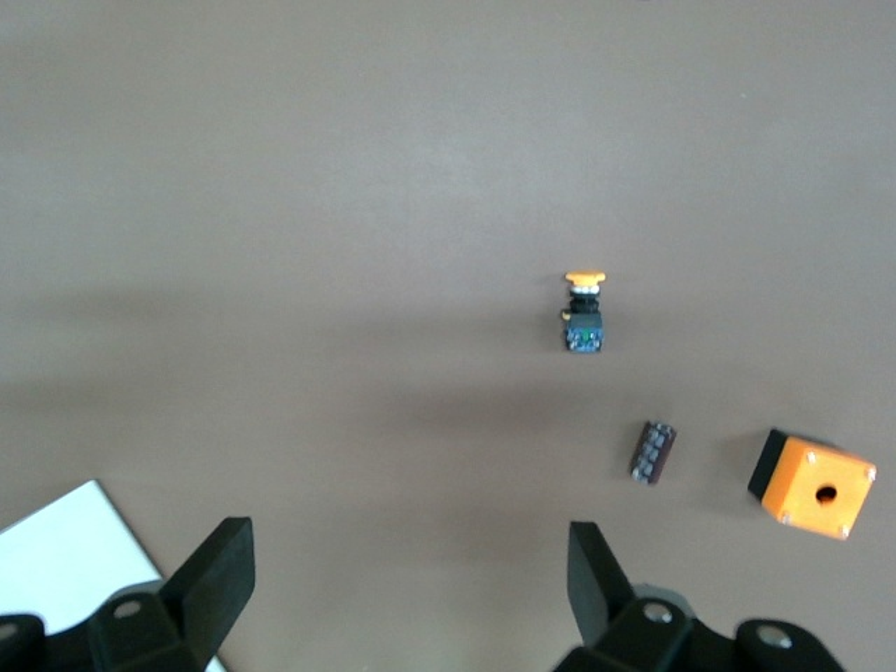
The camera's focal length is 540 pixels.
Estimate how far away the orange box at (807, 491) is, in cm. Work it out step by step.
True span ≈ 8.7 cm
Edge pixels: (793, 526), (827, 444)
Span in the image = sqrt((827 - 793)^2 + (526 - 444)^2) = 89 px
Distance from the camera = focal length * true span / span in the image = 540 * 8.7 / 89 = 52.8 cm
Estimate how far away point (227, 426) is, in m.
0.610
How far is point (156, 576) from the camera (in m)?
0.646
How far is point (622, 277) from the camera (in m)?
0.554
